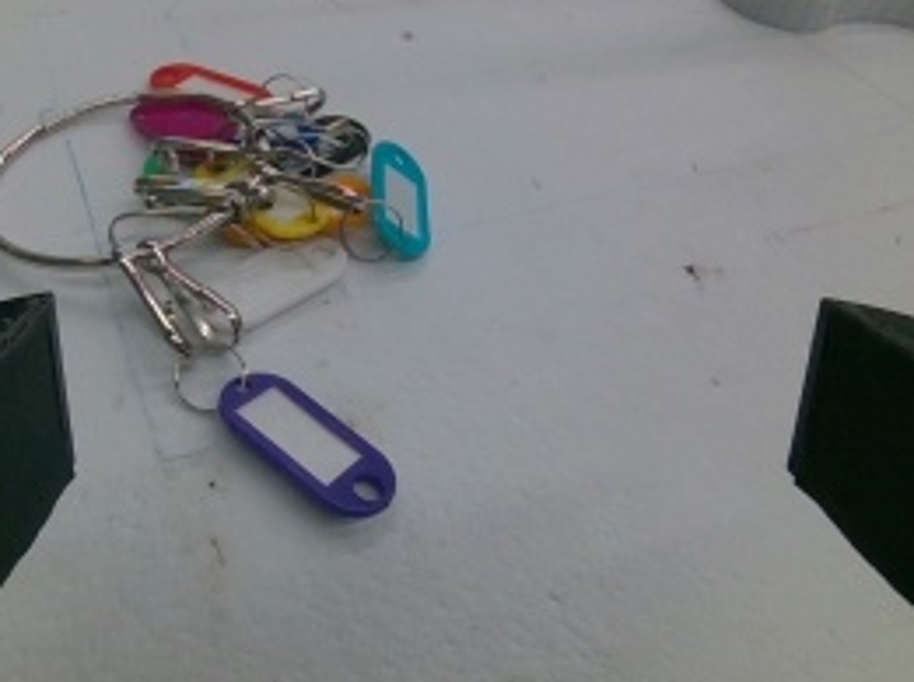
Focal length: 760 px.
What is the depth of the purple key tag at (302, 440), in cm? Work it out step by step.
Actual size ~ 4.8 cm
Edge pixels: (228, 381), (384, 506)
Apparent size = sqrt((384 - 228)**2 + (506 - 381)**2) = 200 px
Depth = focal length * actual size / apparent size = 760 * 4.8 / 200 = 18.2 cm
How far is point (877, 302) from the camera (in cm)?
23.9
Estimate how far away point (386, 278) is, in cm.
22.4
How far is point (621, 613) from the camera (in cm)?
16.2
